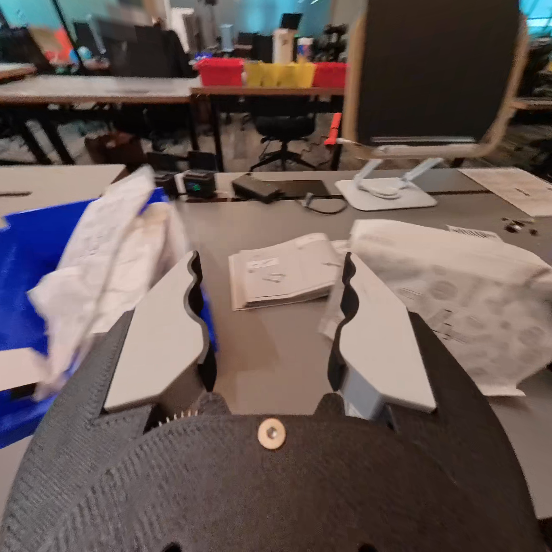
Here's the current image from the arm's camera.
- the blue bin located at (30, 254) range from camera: 0.338 meters
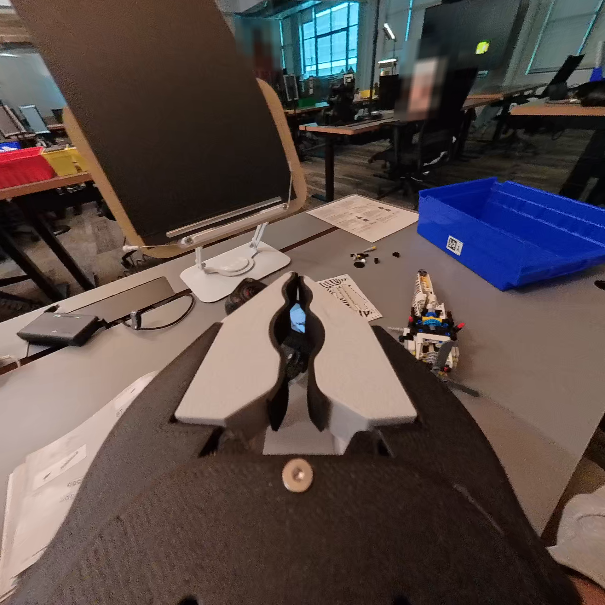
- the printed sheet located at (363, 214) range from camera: 0.770 meters
